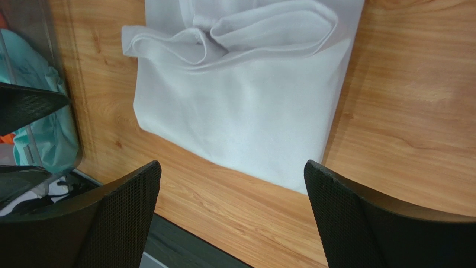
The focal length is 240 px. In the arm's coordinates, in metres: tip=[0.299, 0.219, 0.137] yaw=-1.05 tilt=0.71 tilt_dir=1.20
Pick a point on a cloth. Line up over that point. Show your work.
Cloth: pixel (243, 58)
Going straight down, the gripper lands at: (285, 118)
Error right in the picture ≈ -0.038 m
Error up in the picture ≈ 0.056 m
Picture right, in the arm's axes = (cos(yaw), sin(yaw)) = (cos(-1.05), sin(-1.05)) = (0.498, -0.867)
Picture up, in the arm's axes = (-sin(yaw), cos(yaw)) = (0.867, 0.498)
Move = error right × picture right + error up × picture up = -0.038 × (0.498, -0.867) + 0.056 × (0.867, 0.498) = (0.030, 0.061) m
Goal = tip + move = (0.299, 0.219) + (0.030, 0.061) = (0.329, 0.280) m
Distance to move = √(0.030² + 0.061²) = 0.068 m
Lined up before the move (within 0.02 m)? 0.068 ≥ 0.02, so no
